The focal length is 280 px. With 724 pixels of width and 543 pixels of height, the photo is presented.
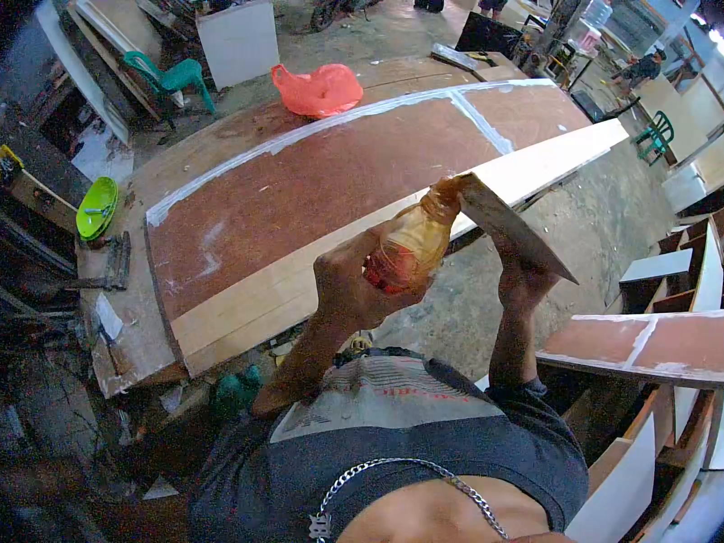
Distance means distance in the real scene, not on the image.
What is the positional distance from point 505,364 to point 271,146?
76.4 centimetres

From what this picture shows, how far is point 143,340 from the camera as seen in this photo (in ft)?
1.871

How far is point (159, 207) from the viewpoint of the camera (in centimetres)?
63.7

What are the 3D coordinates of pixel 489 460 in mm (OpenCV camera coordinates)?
(140, 211, 233)

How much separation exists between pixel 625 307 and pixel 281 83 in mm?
2714

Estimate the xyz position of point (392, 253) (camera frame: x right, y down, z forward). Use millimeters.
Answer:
(29, -18, 272)

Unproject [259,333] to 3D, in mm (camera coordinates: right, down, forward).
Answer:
(-228, 136, 578)

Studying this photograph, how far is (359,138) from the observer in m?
0.732

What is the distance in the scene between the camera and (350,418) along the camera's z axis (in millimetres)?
228

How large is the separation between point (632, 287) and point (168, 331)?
3.000 m

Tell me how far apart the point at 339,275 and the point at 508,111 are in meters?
0.997

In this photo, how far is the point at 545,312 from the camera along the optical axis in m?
1.460

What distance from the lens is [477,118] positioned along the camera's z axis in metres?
0.792

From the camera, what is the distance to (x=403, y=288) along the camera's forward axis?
27.9 centimetres

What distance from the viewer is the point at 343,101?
74.6 centimetres

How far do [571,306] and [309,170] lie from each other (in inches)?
74.68

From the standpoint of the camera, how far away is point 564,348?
49.26 inches

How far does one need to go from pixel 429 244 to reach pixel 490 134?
78.3 centimetres
